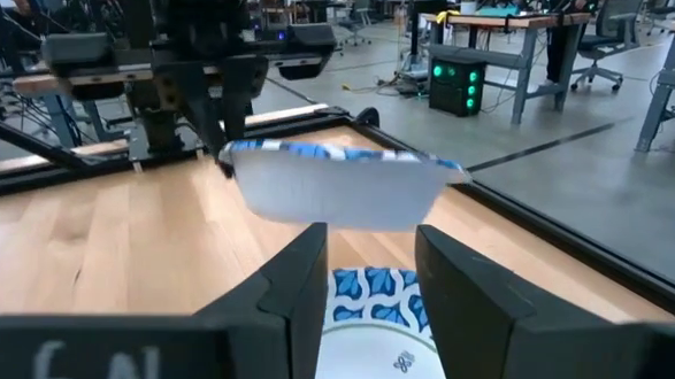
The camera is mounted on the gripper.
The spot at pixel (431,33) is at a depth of 357 cm.
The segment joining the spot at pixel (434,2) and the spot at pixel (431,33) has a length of 29 cm.
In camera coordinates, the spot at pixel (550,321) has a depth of 6 cm.
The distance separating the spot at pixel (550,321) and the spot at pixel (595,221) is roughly 223 cm.
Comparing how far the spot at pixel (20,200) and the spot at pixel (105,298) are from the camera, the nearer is the spot at pixel (105,298).
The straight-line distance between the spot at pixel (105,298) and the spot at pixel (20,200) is 35 cm.
